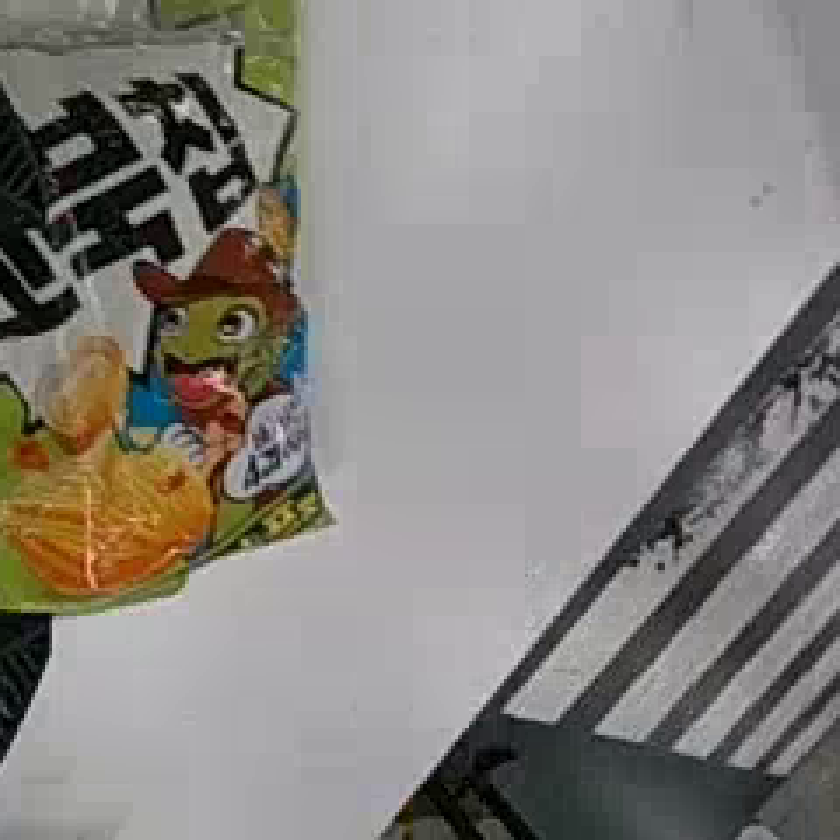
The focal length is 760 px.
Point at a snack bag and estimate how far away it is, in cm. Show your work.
Location: (159, 271)
Endpoints: (62, 54), (165, 594)
Apparent span = √((165 − 62)² + (594 − 54)²) = 550 px
Actual span ≈ 20.5 cm
Distance from the camera = focal length × actual span / apparent span = 760 × 20.5 / 550 = 28.3 cm
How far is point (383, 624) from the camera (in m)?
0.502
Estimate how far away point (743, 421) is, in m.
2.258
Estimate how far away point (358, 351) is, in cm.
37.5
